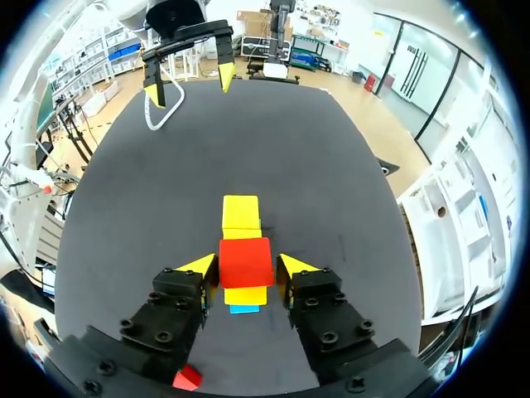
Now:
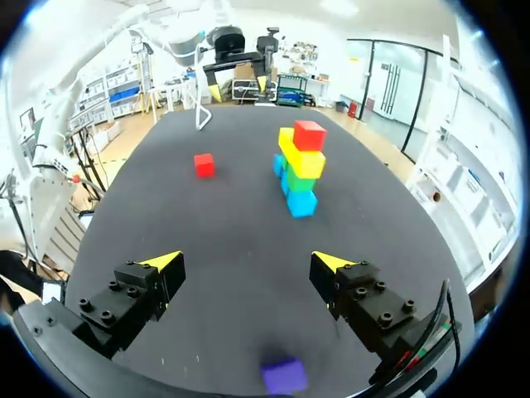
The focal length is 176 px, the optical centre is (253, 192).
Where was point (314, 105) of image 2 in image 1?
[329, 71]
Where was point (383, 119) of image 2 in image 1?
[401, 100]
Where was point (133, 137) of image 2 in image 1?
[131, 96]
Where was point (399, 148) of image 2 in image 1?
[413, 136]
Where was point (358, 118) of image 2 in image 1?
[374, 92]
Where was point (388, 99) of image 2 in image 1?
[410, 82]
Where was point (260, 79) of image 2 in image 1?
[221, 68]
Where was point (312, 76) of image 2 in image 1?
[331, 41]
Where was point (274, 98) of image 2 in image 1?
[286, 58]
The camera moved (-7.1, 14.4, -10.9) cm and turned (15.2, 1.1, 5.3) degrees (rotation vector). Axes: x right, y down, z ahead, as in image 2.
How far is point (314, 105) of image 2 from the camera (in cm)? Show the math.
Match in image 1: (329, 71)
Lens distortion: too large to triangulate
Depth by eye ≈ 399.0 cm
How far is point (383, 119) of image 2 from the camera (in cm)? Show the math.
Match in image 1: (401, 100)
Lens distortion: too large to triangulate
Depth by eye ≈ 299.9 cm
